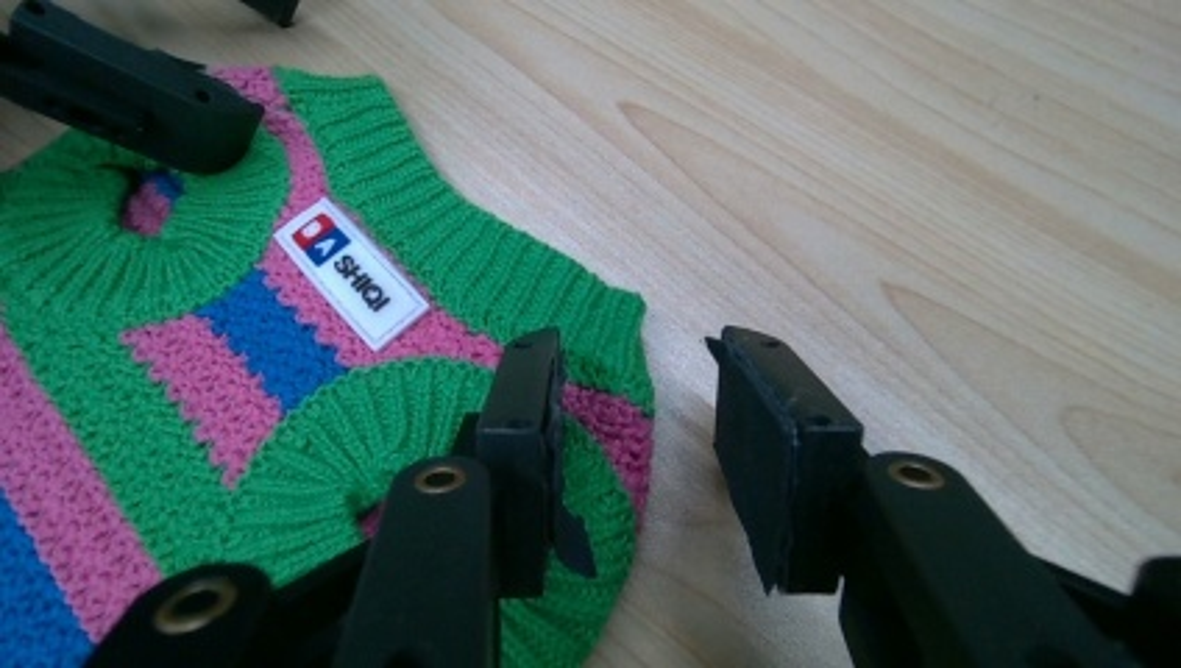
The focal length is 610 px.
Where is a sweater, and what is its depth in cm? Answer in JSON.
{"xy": [210, 346], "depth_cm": 12.0}
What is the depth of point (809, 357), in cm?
12.2
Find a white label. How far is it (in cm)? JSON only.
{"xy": [346, 279], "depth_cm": 12.4}
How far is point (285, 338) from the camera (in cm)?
12.0
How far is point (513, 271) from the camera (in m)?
0.113
